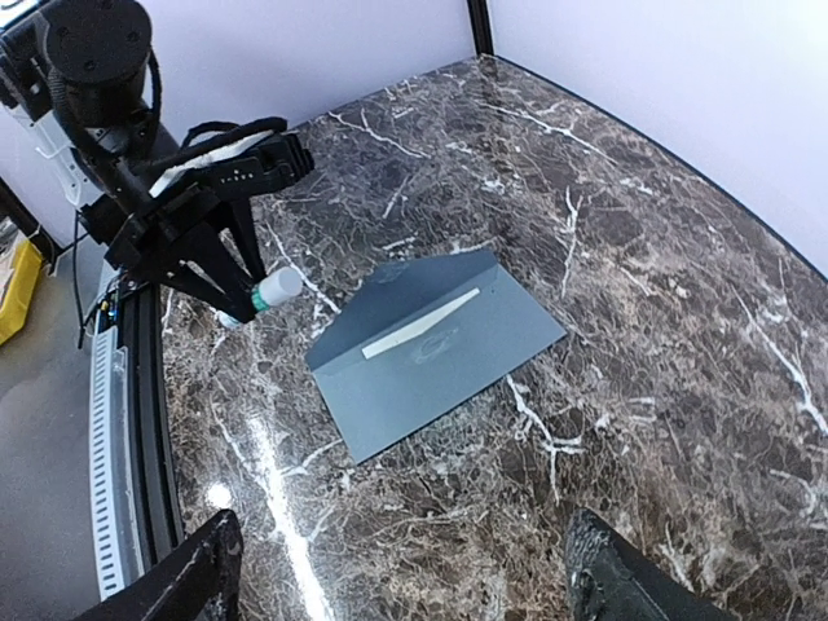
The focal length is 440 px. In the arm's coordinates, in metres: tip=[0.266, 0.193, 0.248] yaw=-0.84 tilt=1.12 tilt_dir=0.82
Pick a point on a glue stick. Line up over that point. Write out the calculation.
Glue stick: pixel (268, 289)
Spot straight below the gripper: (469, 582)
Error right in the image ≈ -0.105 m
Error up in the image ≈ 0.166 m
Image right, in the arm's axes = (cos(yaw), sin(yaw)) = (cos(-0.84), sin(-0.84)) = (0.667, -0.745)
Image up, in the arm's axes = (-sin(yaw), cos(yaw)) = (0.745, 0.667)
Move = error right · image right + error up · image up = -0.105 · (0.667, -0.745) + 0.166 · (0.745, 0.667) = (0.054, 0.189) m
New position = tip + move = (0.266, 0.193) + (0.054, 0.189) = (0.320, 0.382) m
Distance to move = √(0.054² + 0.189²) = 0.197 m
Lined up to begin with (within 0.02 m)? 0.197 ≥ 0.02, so no
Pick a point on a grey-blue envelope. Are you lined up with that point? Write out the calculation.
Grey-blue envelope: pixel (439, 347)
Spot straight below the gripper: (469, 582)
Error right in the image ≈ -0.013 m
Error up in the image ≈ 0.206 m
Image right, in the arm's axes = (cos(yaw), sin(yaw)) = (cos(-0.84), sin(-0.84)) = (0.667, -0.745)
Image up, in the arm's axes = (-sin(yaw), cos(yaw)) = (0.745, 0.667)
Move = error right · image right + error up · image up = -0.013 · (0.667, -0.745) + 0.206 · (0.745, 0.667) = (0.145, 0.147) m
New position = tip + move = (0.266, 0.193) + (0.145, 0.147) = (0.411, 0.340) m
Distance to move = √(0.145² + 0.147²) = 0.206 m
Lined up (within 0.02 m)? 0.206 ≥ 0.02, so no
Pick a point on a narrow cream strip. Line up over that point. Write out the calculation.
Narrow cream strip: pixel (421, 324)
Spot straight below the gripper: (469, 582)
Error right in the image ≈ -0.029 m
Error up in the image ≈ 0.236 m
Image right, in the arm's axes = (cos(yaw), sin(yaw)) = (cos(-0.84), sin(-0.84)) = (0.667, -0.745)
Image up, in the arm's axes = (-sin(yaw), cos(yaw)) = (0.745, 0.667)
Move = error right · image right + error up · image up = -0.029 · (0.667, -0.745) + 0.236 · (0.745, 0.667) = (0.156, 0.179) m
New position = tip + move = (0.266, 0.193) + (0.156, 0.179) = (0.422, 0.372) m
Distance to move = √(0.156² + 0.179²) = 0.237 m
Lined up to begin with (within 0.02 m)? 0.237 ≥ 0.02, so no
